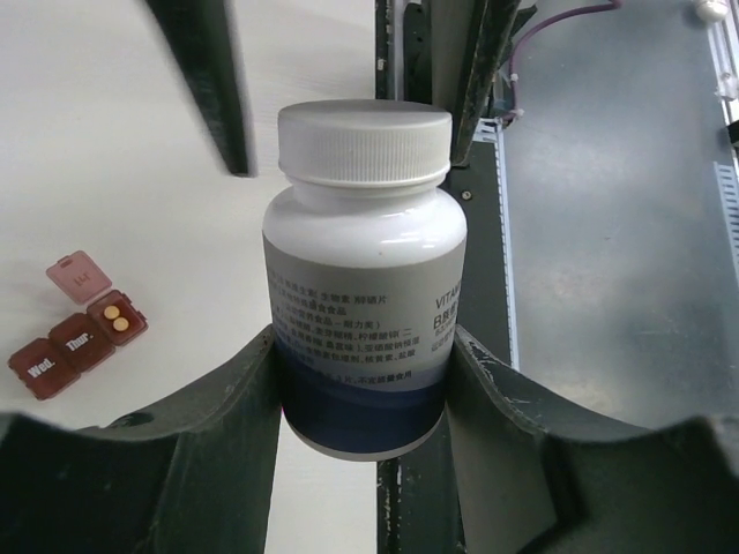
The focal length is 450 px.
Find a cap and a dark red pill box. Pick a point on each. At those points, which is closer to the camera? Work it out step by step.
Cap: at (337, 143), depth ≈ 9.0 cm
Dark red pill box: at (44, 372), depth ≈ 31.5 cm
Depths: 9.0 < 31.5
Answer: cap
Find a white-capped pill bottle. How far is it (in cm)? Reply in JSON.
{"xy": [365, 237], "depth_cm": 9.5}
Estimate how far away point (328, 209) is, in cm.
9.7
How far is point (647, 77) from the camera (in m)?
0.618
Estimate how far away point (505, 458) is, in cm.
7.7
